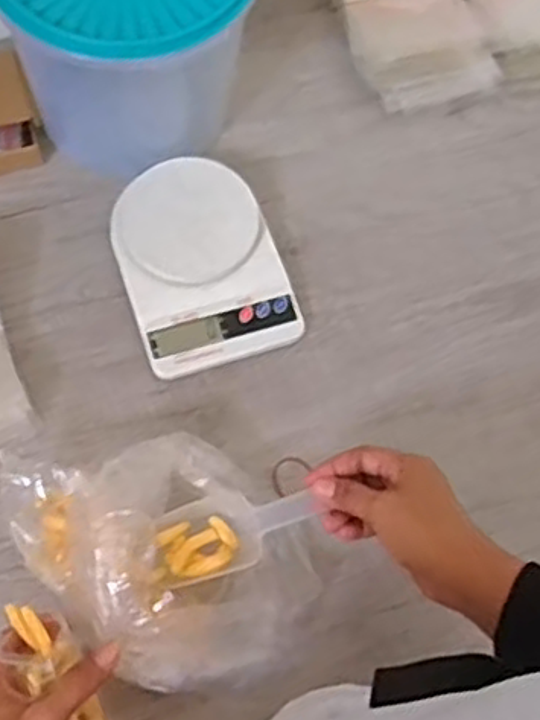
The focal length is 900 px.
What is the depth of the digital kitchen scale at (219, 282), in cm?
75.1
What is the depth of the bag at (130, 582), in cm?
62.9
